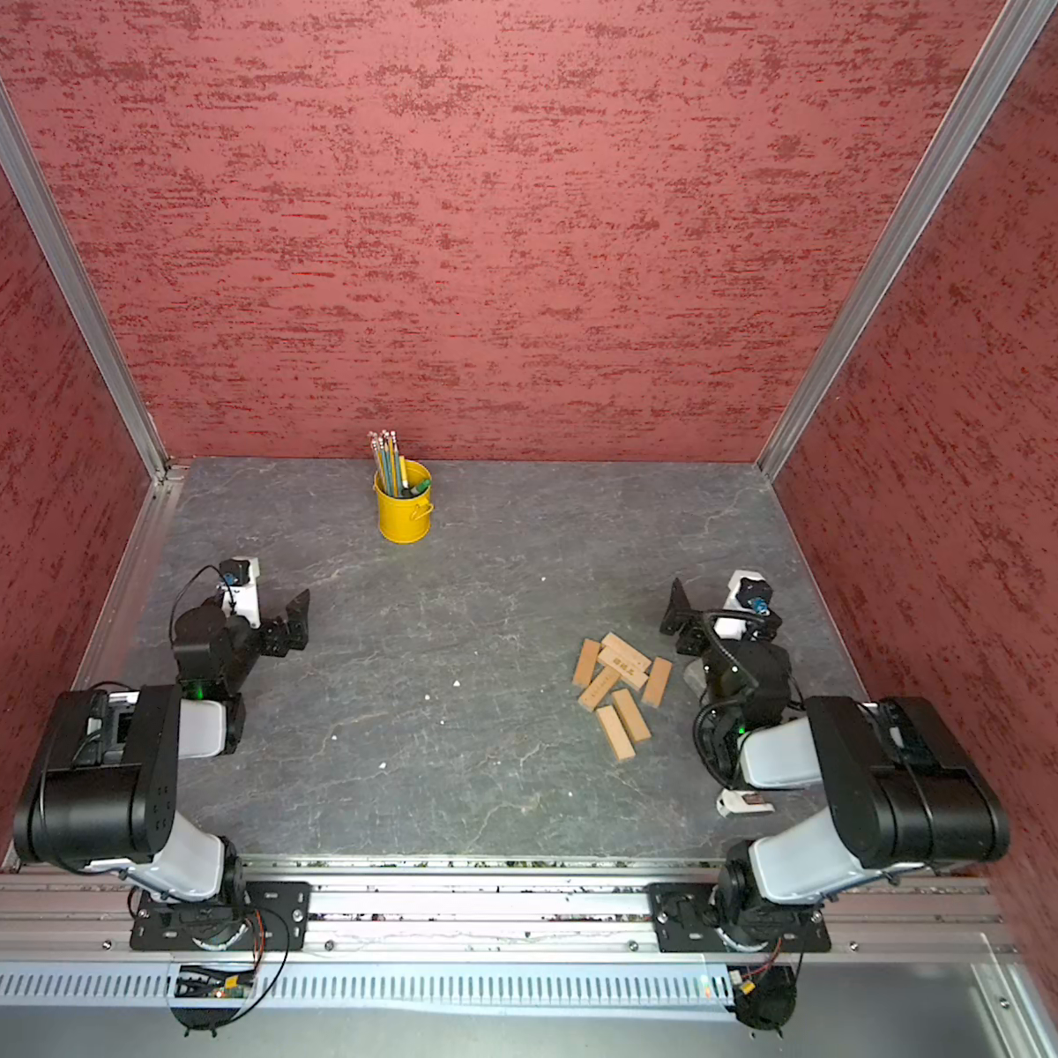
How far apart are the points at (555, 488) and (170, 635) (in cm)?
75.0
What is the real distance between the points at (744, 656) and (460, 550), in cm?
51.1
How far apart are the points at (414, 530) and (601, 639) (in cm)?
35.8
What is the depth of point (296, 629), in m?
0.86
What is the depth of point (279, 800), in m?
0.84
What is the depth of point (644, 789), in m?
0.86
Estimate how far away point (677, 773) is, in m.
0.87
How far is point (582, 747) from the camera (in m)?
0.89
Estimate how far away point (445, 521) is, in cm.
115.1
